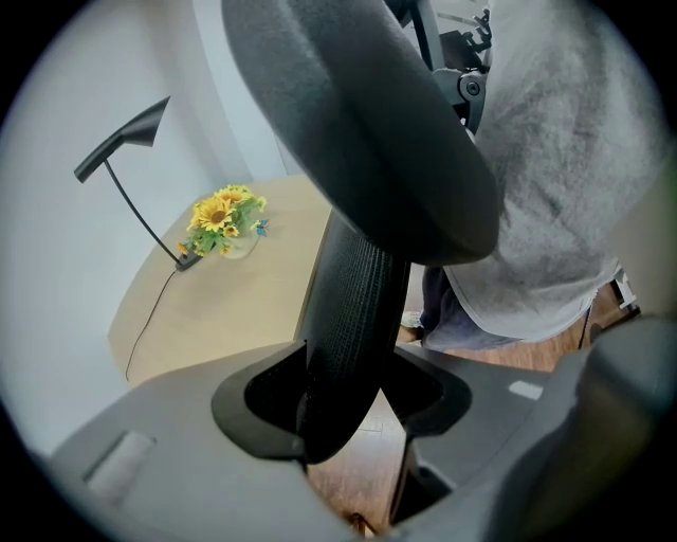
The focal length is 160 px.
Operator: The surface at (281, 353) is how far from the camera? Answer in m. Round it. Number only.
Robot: 0.09
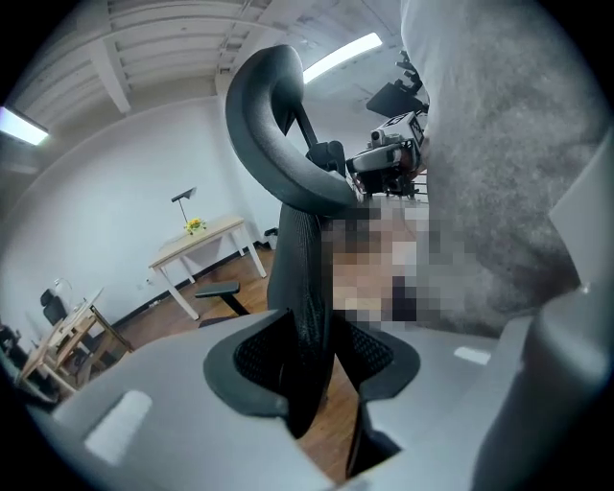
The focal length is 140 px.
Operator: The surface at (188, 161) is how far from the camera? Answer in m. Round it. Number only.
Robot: 1.47
